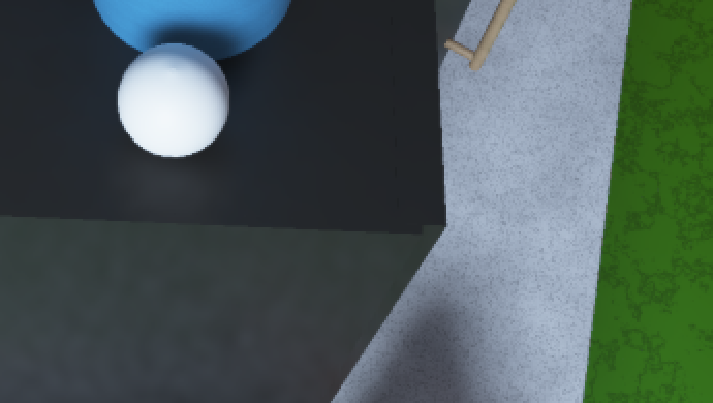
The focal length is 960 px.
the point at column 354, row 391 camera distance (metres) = 0.970
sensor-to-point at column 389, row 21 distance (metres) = 0.387
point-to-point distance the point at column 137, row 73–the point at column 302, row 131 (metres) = 0.070
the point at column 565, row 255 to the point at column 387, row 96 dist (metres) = 0.732
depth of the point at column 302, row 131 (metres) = 0.362
